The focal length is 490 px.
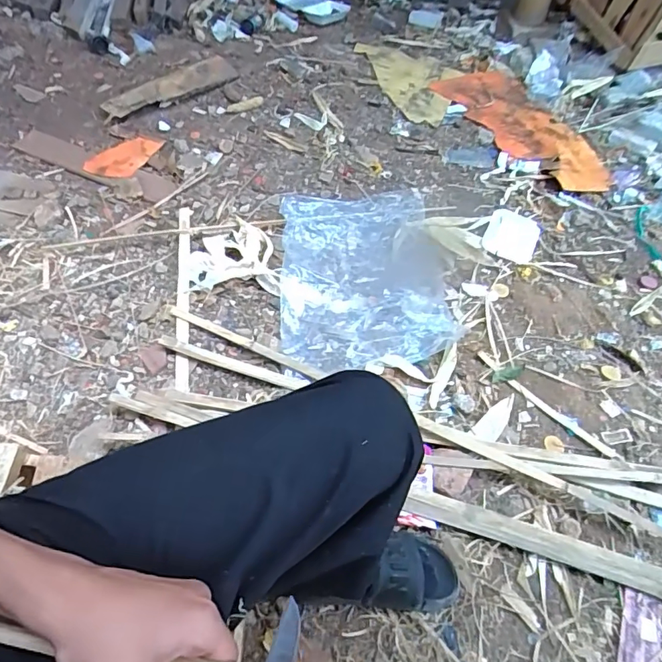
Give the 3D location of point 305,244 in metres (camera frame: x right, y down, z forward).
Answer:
(-0.061, -0.202, 1.149)

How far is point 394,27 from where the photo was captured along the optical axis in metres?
1.729

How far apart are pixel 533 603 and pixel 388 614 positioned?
8.71 inches

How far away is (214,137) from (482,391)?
40.03 inches

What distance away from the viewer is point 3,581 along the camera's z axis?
0.913 ft

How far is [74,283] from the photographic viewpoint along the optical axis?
42.05 inches

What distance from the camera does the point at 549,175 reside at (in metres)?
1.302

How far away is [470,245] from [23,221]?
1.068 m

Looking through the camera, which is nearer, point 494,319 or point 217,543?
point 217,543

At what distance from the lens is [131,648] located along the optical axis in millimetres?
284

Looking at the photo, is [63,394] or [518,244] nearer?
[63,394]

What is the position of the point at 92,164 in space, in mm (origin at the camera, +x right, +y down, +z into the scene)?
(-617, -431, 1268)

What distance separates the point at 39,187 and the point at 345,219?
781 mm

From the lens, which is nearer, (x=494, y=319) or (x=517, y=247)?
(x=494, y=319)

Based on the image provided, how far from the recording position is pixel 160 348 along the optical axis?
96.2 cm

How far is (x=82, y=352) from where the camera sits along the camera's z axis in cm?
96.6

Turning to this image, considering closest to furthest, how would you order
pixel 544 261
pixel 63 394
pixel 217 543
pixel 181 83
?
pixel 217 543, pixel 63 394, pixel 544 261, pixel 181 83

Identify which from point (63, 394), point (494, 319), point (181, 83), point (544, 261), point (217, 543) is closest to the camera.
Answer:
point (217, 543)

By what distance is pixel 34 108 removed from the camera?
1446 mm

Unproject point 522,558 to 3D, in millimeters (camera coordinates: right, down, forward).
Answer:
(302, 359, 773)

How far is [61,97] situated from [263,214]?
2.619ft

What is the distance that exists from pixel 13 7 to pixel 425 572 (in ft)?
6.781

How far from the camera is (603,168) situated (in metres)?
1.359
